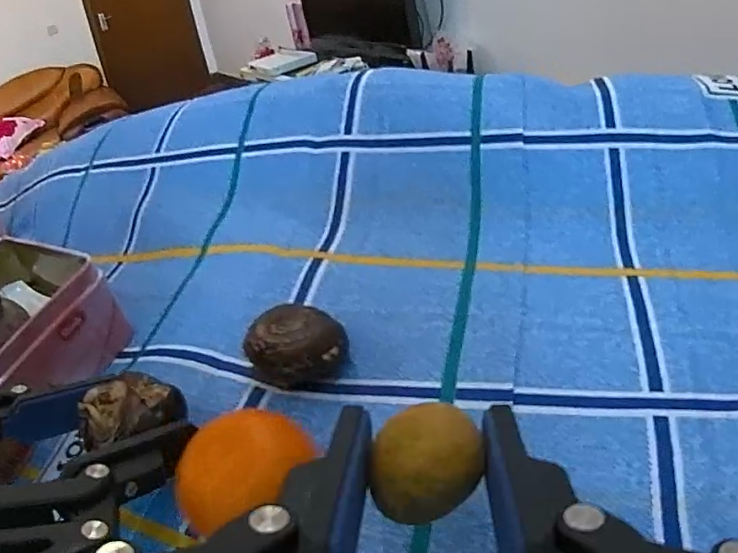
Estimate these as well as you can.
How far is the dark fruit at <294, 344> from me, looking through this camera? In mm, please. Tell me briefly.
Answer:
The z-distance from the camera to the dark fruit at <294, 344> is 190 mm.
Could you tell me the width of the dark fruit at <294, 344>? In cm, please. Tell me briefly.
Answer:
The dark fruit at <294, 344> measures 4.0 cm across.
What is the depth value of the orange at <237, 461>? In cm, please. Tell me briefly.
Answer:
The range from the camera to the orange at <237, 461> is 13.3 cm.
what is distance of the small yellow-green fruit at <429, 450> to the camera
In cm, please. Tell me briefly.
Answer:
In camera coordinates, the small yellow-green fruit at <429, 450> has a depth of 10.5 cm.
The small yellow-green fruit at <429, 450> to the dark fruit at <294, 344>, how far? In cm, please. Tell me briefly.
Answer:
Straight-line distance, the small yellow-green fruit at <429, 450> to the dark fruit at <294, 344>: 10.0 cm.
